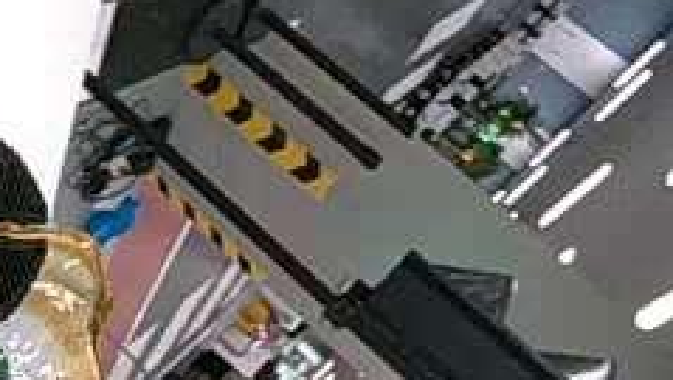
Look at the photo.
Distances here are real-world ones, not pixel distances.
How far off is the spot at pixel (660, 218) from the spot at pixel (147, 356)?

5.37 meters

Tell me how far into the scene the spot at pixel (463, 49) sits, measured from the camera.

10.30 meters

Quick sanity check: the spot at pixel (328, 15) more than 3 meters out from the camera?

Yes

